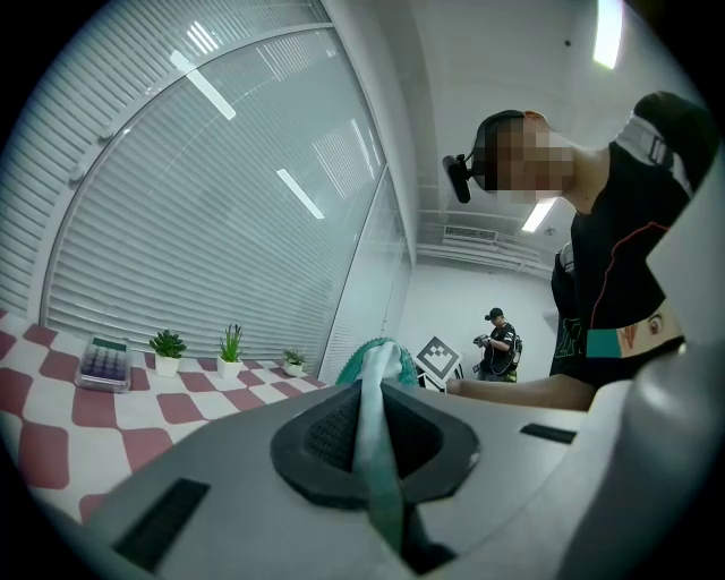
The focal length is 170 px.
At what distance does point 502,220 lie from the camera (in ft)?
7.111

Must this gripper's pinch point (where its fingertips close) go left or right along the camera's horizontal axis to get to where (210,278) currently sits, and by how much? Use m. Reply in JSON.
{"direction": "left", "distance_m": 0.424}

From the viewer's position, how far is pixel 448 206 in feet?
7.878

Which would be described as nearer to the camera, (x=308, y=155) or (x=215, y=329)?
(x=215, y=329)

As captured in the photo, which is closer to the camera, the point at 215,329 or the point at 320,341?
the point at 215,329

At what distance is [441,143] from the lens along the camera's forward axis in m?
1.589

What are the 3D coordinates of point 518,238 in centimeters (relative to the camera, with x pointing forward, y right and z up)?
(229.2, 265.0, 94.0)

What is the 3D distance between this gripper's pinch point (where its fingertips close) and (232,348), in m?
0.407

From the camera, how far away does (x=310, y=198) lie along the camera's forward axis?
2.121ft

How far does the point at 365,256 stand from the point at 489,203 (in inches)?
92.19

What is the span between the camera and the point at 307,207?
64.4cm

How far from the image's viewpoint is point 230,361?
330 mm

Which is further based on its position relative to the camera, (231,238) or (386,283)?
(386,283)

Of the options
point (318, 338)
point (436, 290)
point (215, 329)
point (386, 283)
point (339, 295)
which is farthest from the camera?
point (436, 290)

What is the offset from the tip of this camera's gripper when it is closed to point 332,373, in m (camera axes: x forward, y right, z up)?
(0.921, -0.213, -0.465)

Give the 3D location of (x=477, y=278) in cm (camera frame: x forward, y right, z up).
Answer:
(287.0, 211.9, 27.6)

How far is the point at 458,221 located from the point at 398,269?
1535 millimetres

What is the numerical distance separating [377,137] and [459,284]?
272.3 cm

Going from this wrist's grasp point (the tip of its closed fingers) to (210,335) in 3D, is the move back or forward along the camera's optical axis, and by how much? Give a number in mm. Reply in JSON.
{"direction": "forward", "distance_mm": 272}

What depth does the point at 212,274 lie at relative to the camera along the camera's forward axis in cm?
37.3

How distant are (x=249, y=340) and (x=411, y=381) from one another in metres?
0.592

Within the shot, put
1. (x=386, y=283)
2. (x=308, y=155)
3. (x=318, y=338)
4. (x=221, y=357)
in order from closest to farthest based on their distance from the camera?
(x=221, y=357)
(x=308, y=155)
(x=318, y=338)
(x=386, y=283)

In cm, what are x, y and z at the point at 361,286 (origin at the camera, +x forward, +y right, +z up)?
(122.4, -1.8, 4.8)

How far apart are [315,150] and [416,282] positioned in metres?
2.884

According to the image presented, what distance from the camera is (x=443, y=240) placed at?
2827 mm

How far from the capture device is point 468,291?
2.834 meters

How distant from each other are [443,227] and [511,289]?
5.650 feet
